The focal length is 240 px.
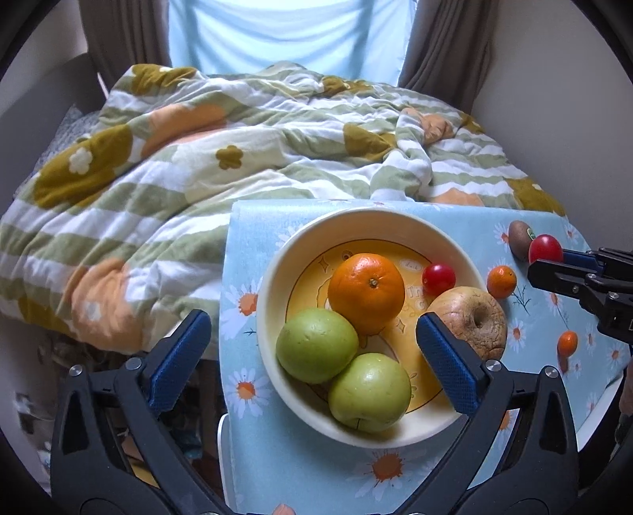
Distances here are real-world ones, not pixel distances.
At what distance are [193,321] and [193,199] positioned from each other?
1.545 feet

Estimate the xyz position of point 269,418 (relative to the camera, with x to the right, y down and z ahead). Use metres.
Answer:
(-0.034, 0.132, 0.146)

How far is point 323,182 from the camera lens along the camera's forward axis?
513 mm

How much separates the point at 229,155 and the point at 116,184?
31.1cm

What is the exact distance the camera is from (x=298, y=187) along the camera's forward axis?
19.42 inches

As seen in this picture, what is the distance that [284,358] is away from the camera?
5.30 inches

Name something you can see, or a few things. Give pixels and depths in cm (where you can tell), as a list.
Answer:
- rumpled flowered quilt (237, 159): 53.7 cm
- brownish wrinkled apple (473, 321): 13.3 cm
- small mandarin (501, 281): 20.2 cm
- small orange fruit (567, 344)
- red cherry tomato (438, 279): 19.2 cm
- cream bowl (277, 269): 18.0 cm

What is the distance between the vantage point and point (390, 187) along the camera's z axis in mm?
455

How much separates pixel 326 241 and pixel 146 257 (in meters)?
0.396

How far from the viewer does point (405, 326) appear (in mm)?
190

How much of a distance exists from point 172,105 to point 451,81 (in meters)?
1.416

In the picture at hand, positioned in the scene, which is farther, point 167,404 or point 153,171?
point 153,171

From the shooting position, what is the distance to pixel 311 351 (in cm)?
12.9

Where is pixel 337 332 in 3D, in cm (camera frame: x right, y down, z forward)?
(1.3, 5.4, 13.8)

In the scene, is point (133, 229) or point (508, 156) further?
point (508, 156)

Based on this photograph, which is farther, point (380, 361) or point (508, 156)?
point (508, 156)

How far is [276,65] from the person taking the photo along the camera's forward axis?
92.0 cm

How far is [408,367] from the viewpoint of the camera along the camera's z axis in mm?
170
